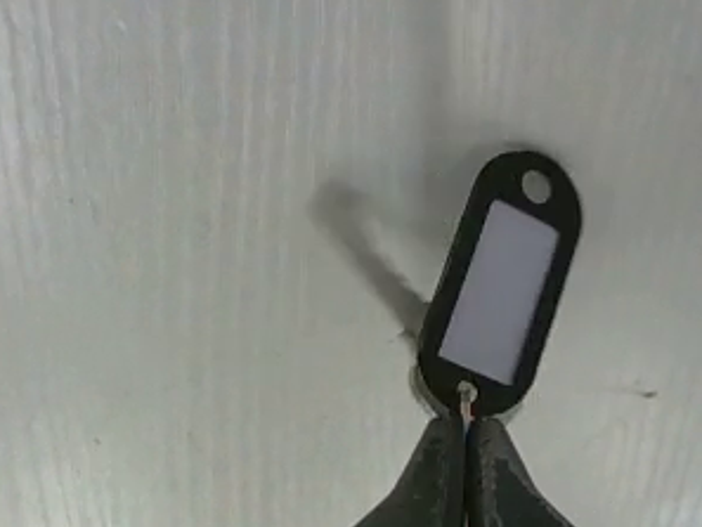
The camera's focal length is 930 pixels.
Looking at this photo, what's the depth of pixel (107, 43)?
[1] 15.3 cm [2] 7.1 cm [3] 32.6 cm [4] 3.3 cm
1
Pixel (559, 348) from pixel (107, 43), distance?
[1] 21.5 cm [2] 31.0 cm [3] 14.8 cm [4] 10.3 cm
4
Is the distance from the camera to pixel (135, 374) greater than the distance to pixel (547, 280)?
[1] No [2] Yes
2
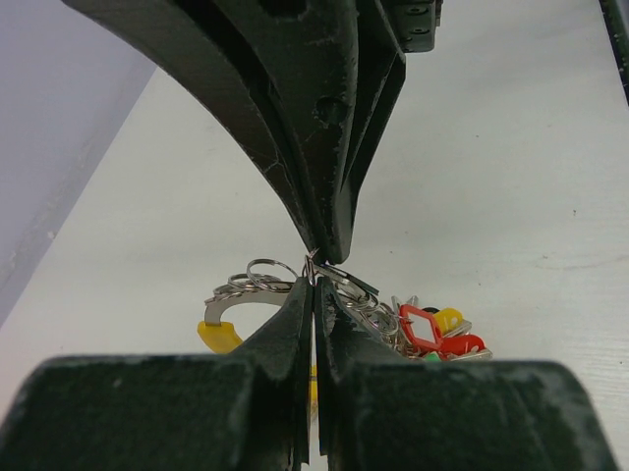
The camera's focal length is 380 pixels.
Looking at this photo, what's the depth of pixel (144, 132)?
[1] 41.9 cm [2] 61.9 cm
2
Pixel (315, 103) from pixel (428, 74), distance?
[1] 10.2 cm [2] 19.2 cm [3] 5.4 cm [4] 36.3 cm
4
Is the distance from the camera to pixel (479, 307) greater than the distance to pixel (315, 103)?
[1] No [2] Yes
2
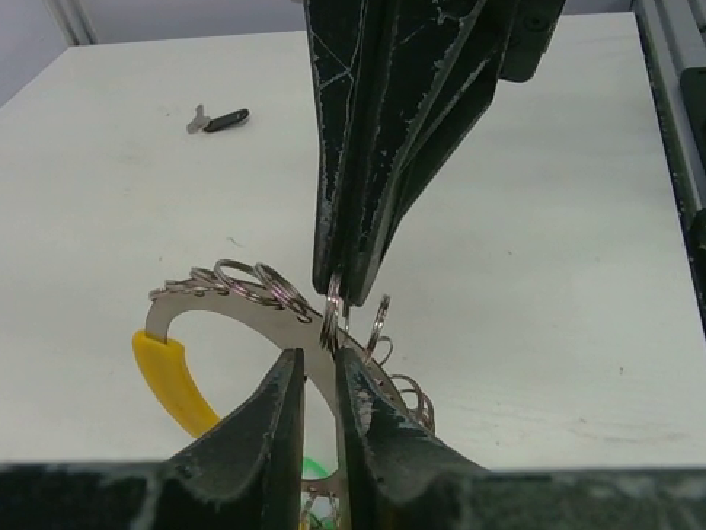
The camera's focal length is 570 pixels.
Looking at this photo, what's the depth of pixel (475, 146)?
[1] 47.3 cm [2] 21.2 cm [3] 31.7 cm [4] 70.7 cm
1
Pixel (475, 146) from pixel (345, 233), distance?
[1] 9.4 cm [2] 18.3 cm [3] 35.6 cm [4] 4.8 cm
3
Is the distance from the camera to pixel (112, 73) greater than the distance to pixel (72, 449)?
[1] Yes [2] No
1
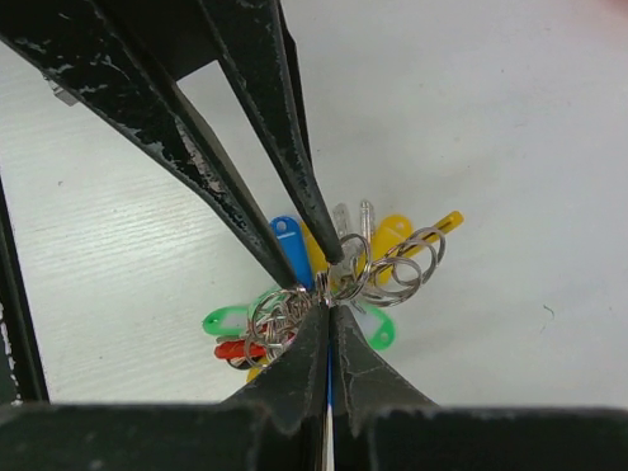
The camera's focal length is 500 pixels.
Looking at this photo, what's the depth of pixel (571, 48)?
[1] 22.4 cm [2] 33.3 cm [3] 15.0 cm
2
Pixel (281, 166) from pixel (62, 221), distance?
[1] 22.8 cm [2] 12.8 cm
1
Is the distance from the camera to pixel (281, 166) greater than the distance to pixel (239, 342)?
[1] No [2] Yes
1
